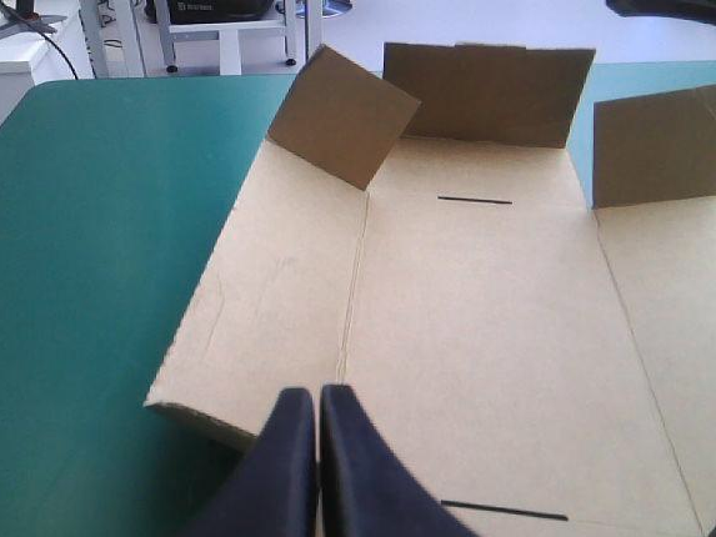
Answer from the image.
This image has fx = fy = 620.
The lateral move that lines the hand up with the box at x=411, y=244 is 7.7 cm right.
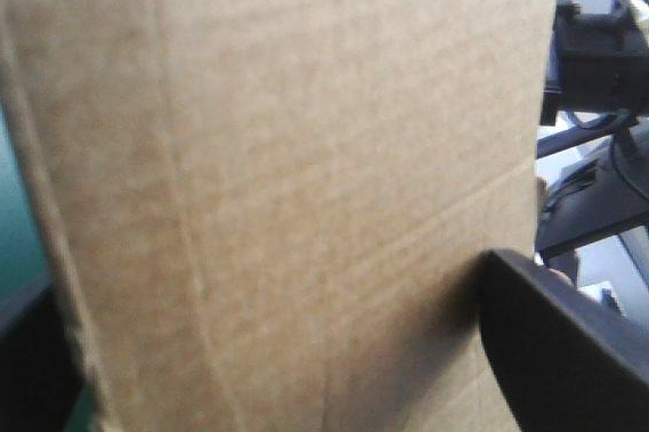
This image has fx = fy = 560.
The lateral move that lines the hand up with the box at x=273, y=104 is 0.3 cm left.
